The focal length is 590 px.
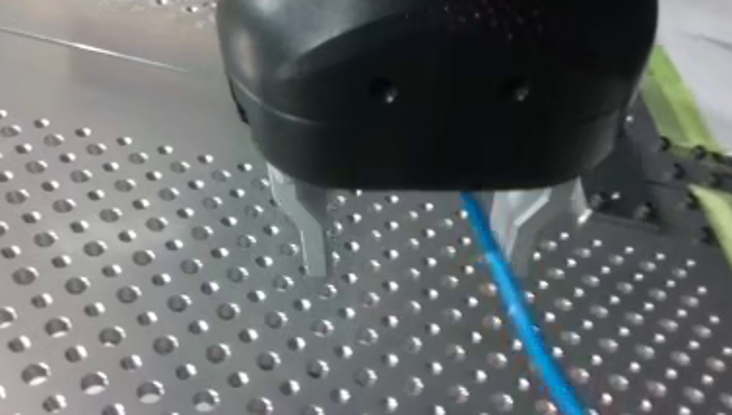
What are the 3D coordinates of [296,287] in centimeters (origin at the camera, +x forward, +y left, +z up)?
(26.3, 3.1, -3.6)

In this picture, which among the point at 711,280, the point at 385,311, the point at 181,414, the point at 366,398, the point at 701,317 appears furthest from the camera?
the point at 711,280

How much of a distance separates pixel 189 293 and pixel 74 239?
0.181 feet

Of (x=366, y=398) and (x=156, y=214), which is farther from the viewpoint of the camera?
(x=156, y=214)

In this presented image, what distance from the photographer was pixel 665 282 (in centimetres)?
32.8

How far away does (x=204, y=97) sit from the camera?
1.119 ft

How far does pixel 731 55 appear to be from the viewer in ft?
1.900

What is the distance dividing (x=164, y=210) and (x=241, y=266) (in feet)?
0.155

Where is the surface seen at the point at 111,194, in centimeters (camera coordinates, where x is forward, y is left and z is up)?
(27.6, 11.8, 0.6)

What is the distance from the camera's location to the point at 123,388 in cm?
21.4

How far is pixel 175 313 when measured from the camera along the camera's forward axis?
240 mm

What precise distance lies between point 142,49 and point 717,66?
498 mm

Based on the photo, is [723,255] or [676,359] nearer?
[676,359]

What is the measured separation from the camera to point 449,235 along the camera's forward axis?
310 mm

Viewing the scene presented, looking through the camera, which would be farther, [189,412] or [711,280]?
[711,280]

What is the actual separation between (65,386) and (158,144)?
5.34 inches

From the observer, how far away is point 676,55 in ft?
1.790

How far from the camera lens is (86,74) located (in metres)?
0.330

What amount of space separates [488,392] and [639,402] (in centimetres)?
7.5

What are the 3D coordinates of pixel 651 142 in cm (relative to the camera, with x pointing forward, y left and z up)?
(42.7, -20.6, 4.7)

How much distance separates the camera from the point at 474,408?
0.242 metres

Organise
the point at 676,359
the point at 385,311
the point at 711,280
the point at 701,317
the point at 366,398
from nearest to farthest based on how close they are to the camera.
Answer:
the point at 366,398 → the point at 385,311 → the point at 676,359 → the point at 701,317 → the point at 711,280

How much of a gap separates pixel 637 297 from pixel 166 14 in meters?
0.333
